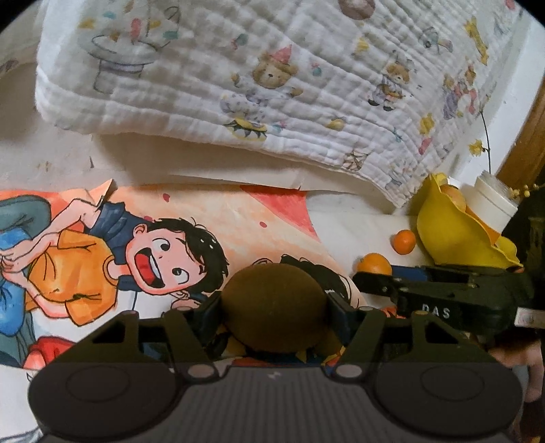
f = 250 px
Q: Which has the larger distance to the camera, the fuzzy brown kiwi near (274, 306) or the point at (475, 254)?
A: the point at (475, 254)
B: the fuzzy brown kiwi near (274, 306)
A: A
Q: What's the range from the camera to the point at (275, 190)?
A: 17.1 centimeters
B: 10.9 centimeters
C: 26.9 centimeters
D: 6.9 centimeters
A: C
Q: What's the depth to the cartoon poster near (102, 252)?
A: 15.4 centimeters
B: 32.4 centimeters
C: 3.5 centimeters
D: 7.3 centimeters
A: A
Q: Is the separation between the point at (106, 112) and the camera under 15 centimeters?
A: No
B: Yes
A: B
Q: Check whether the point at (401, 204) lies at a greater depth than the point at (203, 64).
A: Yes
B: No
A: A
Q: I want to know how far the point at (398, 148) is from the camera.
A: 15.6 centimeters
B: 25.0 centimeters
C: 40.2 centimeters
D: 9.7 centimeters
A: B
